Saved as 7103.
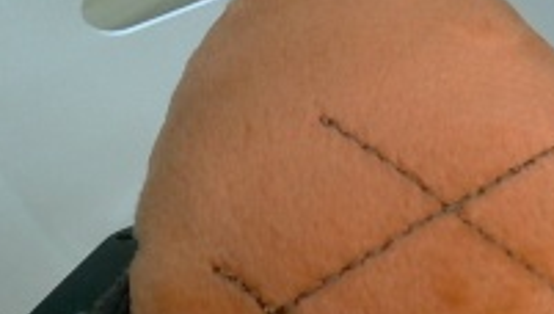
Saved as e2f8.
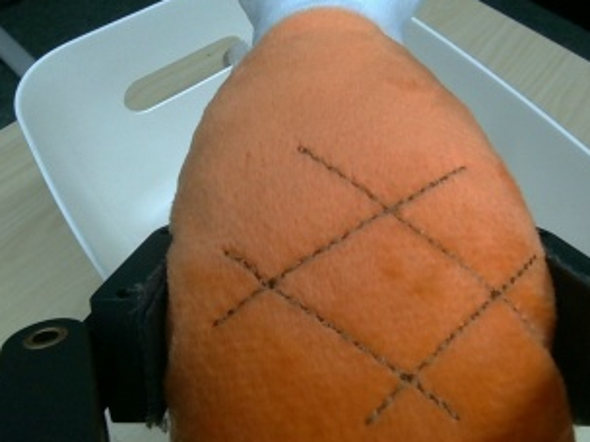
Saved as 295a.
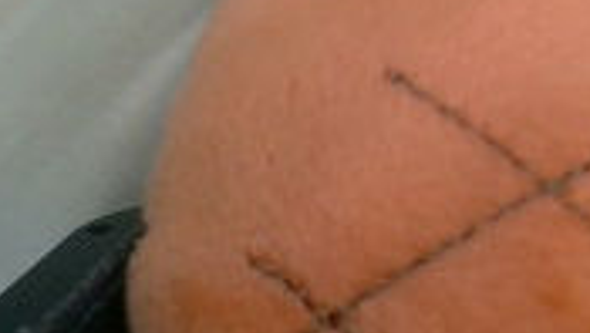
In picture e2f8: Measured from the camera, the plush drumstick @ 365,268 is 6.1 centimetres away.
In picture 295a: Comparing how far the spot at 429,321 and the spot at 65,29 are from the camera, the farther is the spot at 65,29.
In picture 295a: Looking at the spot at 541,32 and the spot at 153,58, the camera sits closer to the spot at 541,32.
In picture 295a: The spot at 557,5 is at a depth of 6.5 centimetres.
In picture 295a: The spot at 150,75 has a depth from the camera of 12.1 centimetres.
